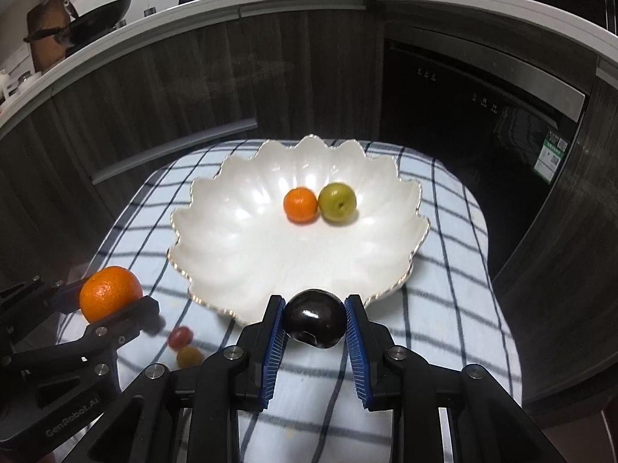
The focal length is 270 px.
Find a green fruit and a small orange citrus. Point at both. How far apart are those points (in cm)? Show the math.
Green fruit: pixel (337, 201), depth ≈ 31.1 cm
Small orange citrus: pixel (301, 204), depth ≈ 32.1 cm
Difference in the image plane ≈ 4.3 cm
Depth difference = 32.1 - 31.1 = 1.0 cm
Straight-line distance = √(difference in the image plane² + depth difference²) = √(4.3² + 1.0²) = 4.4 cm
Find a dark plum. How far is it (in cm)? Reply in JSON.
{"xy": [314, 317], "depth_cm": 10.7}
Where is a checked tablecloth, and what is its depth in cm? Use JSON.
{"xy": [448, 261], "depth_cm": 28.5}
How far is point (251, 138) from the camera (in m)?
0.767
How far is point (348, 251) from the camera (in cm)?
30.4
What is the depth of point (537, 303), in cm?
38.6
